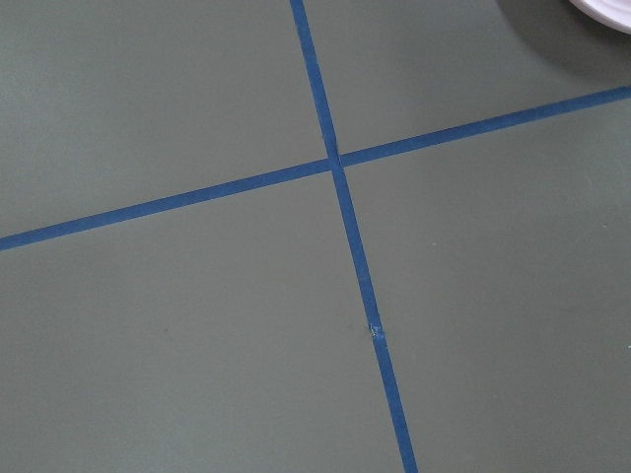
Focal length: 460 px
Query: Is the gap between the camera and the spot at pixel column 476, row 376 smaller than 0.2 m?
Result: No.
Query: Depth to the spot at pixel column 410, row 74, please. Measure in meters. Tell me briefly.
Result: The camera is separated from the spot at pixel column 410, row 74 by 0.360 m.
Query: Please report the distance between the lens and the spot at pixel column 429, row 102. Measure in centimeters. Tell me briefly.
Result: The spot at pixel column 429, row 102 appears at a camera distance of 36.0 cm.
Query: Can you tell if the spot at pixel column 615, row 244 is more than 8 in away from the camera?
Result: Yes.
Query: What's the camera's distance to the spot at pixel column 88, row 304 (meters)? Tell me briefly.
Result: From the lens, the spot at pixel column 88, row 304 is about 0.363 m away.
